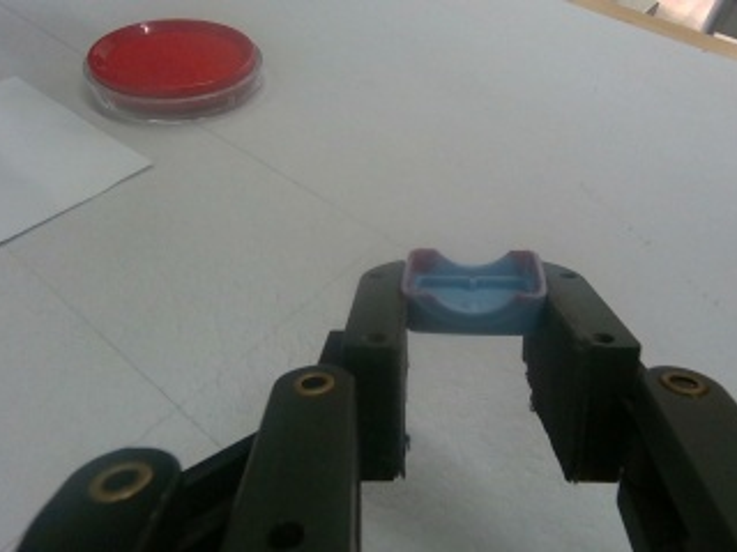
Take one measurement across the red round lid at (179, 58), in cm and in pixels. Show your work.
Physical size ≈ 7.6 cm
Edge pixels: (88, 58), (259, 58)
Size in the image = 259 - 88 = 171 px
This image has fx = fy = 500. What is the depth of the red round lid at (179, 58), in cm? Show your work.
Distance = focal length · physical size / size in the image = 500 · 7.6 / 171 = 22.2 cm
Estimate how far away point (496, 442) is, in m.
0.14
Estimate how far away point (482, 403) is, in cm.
15.0
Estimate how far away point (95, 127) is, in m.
0.22
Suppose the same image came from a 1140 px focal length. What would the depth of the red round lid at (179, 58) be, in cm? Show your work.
Distance = focal length · physical size / size in the image = 1140 · 7.6 / 171 = 50.7 cm
